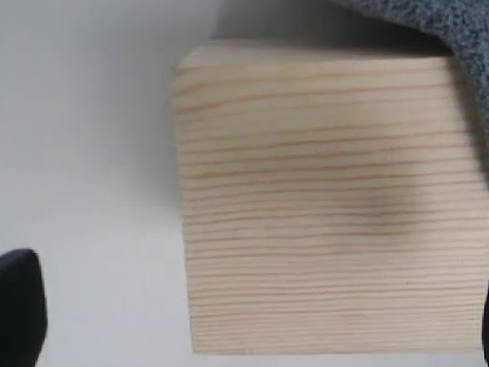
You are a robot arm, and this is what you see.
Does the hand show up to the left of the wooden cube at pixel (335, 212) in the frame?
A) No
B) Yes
B) Yes
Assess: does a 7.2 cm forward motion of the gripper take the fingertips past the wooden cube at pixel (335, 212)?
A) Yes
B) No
A) Yes
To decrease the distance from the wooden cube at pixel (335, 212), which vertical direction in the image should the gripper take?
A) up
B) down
A) up
